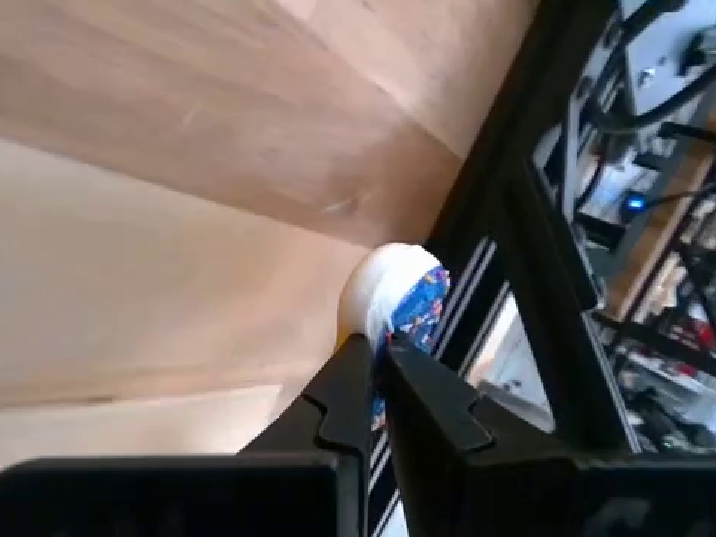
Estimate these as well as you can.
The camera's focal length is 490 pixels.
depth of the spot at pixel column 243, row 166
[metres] around 0.135 metres
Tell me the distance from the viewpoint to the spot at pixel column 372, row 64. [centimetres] around 15.6 centimetres
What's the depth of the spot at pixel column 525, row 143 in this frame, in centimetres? around 22.1 centimetres
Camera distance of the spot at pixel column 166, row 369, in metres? around 0.142 metres
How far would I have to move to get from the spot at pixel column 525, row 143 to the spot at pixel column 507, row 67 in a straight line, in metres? around 0.037 metres
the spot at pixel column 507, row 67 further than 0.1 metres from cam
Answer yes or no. yes
